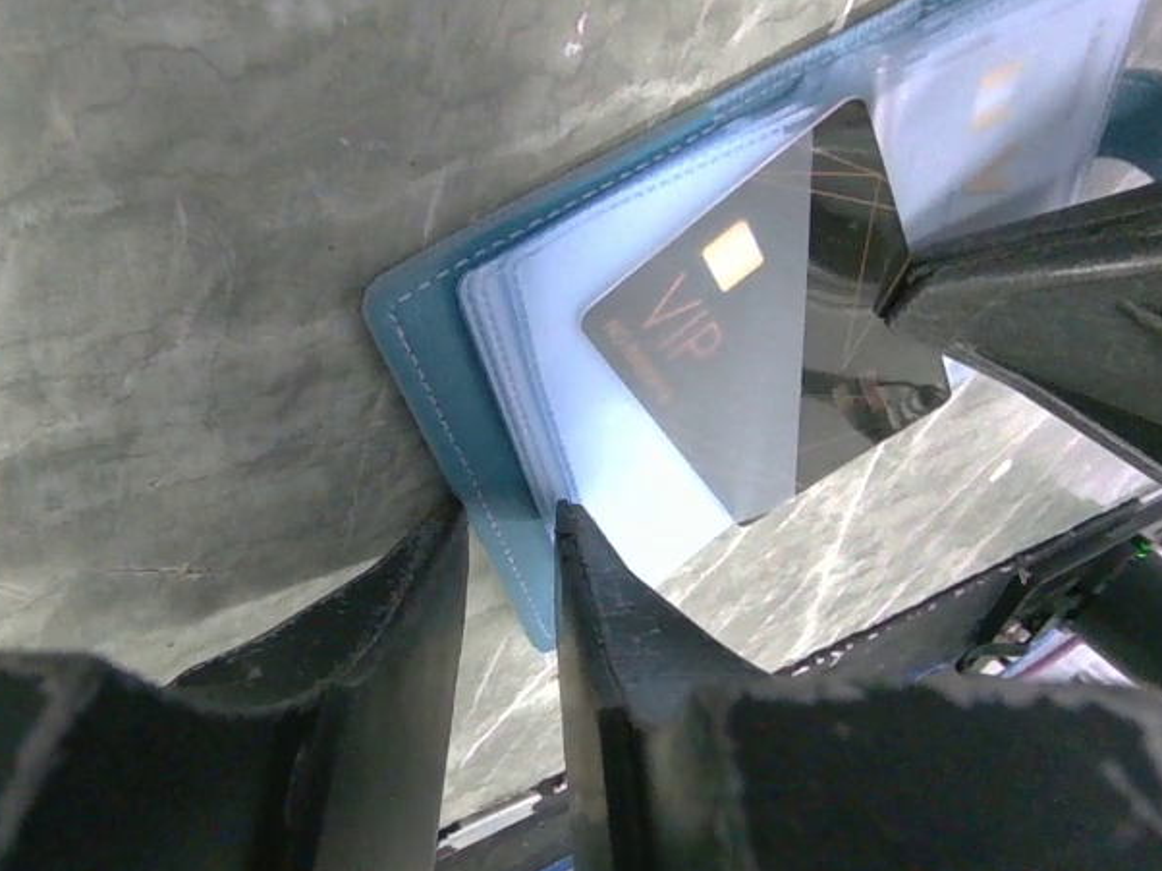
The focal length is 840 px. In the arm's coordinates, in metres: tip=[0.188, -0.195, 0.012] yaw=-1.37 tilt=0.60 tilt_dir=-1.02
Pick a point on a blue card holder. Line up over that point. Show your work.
Blue card holder: pixel (1155, 138)
Going straight down, the gripper lands at: (504, 511)
Offset right in the picture ≈ 0.156 m
Offset up in the picture ≈ 0.042 m
Picture right, in the arm's axes = (cos(yaw), sin(yaw)) = (cos(-1.37), sin(-1.37)) = (0.199, -0.980)
Picture up, in the arm's axes = (-sin(yaw), cos(yaw)) = (0.980, 0.199)
Move = offset right × picture right + offset up × picture up = 0.156 × (0.199, -0.980) + 0.042 × (0.980, 0.199) = (0.072, -0.145) m
New position = tip + move = (0.188, -0.195) + (0.072, -0.145) = (0.260, -0.340) m
Length of the move = √(0.072² + (-0.145)²) = 0.162 m
Lined up before the move (within 0.02 m)? 0.162 ≥ 0.02, so no
